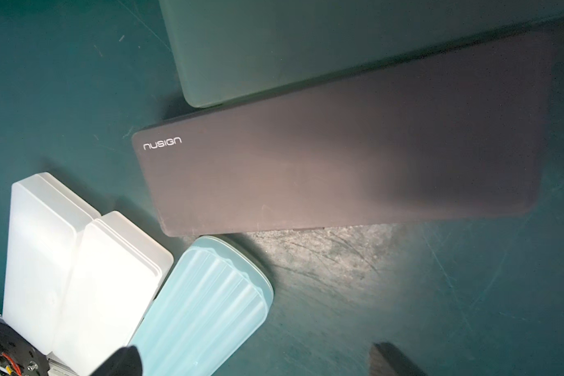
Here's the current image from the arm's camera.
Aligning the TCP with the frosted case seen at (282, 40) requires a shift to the right.
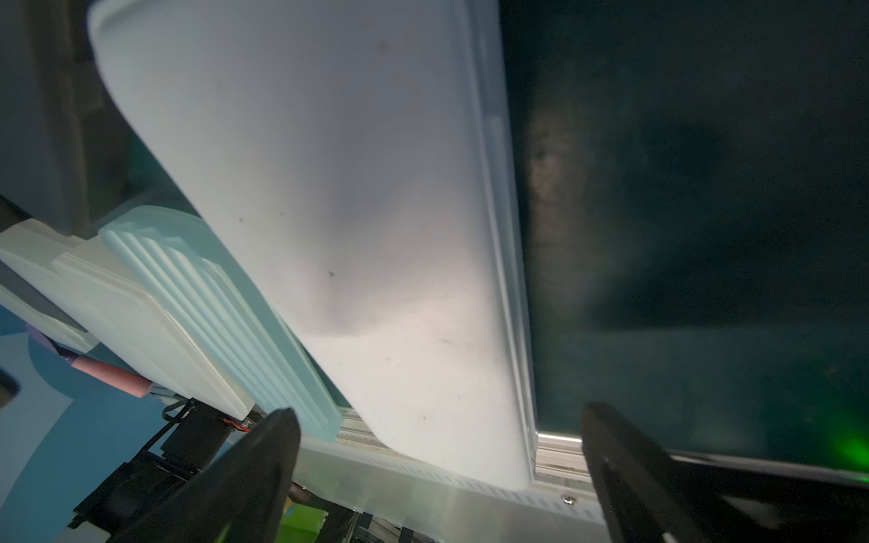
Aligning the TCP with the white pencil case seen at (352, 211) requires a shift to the left.
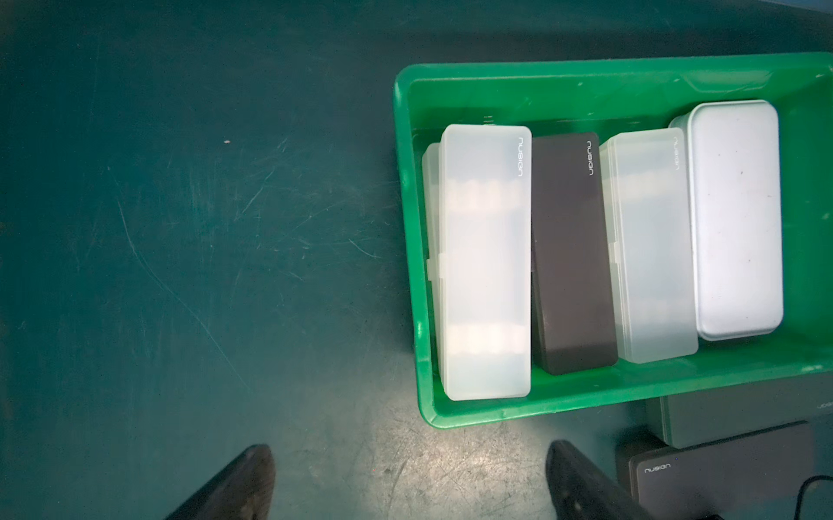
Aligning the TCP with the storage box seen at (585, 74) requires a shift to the right.
